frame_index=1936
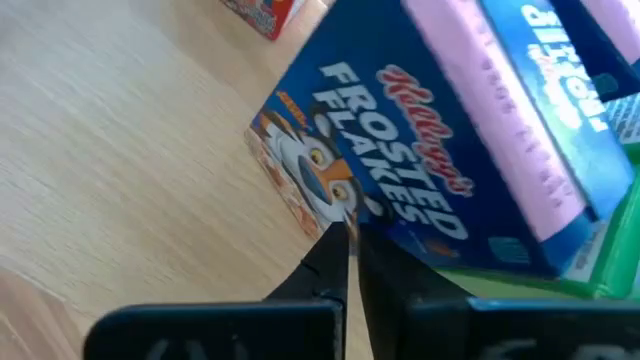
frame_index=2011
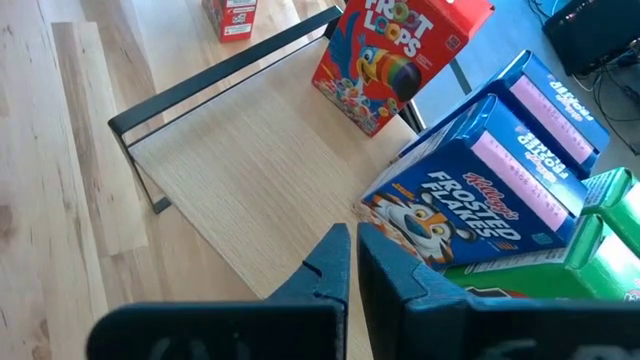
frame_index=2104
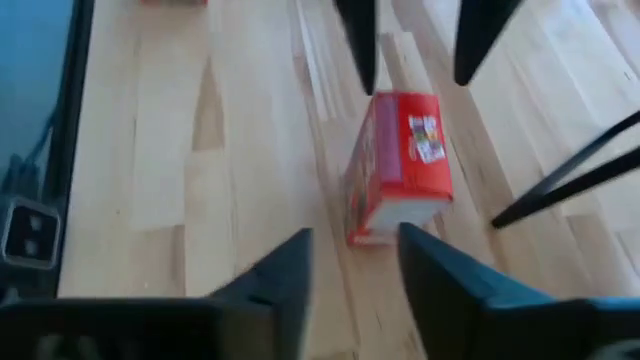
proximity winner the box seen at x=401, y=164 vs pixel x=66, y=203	The box seen at x=401, y=164
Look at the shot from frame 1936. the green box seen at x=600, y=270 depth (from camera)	7.4 cm
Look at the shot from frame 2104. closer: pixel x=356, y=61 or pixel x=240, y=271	Pixel x=356, y=61
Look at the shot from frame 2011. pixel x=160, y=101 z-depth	19.3 cm
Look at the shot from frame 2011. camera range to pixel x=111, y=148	34.5 cm
